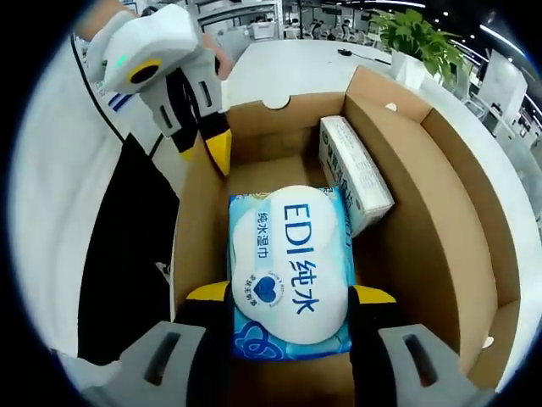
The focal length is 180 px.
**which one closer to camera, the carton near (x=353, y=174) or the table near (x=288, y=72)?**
the carton

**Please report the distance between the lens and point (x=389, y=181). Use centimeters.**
about 12.4 centimeters

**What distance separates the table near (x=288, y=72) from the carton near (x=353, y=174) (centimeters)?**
about 49.5 centimeters

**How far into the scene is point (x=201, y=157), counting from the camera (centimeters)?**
about 14.2 centimeters

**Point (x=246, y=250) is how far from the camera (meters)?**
about 0.119 meters

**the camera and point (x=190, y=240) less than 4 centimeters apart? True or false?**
false

